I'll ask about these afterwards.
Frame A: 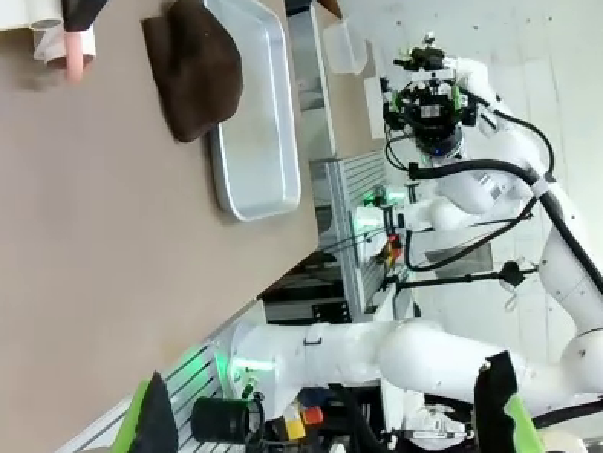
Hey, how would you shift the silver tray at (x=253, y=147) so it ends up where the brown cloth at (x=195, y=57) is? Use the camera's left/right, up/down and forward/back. left: 5.8 centimetres; up: 8.4 centimetres; back: 24.5 centimetres
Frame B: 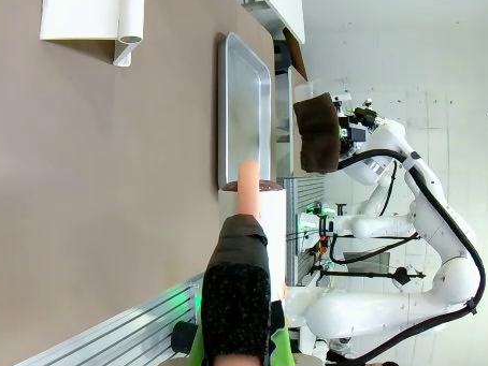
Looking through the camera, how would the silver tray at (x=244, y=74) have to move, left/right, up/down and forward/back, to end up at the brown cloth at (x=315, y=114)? right: 12.4 centimetres; down: 13.4 centimetres; back: 15.8 centimetres
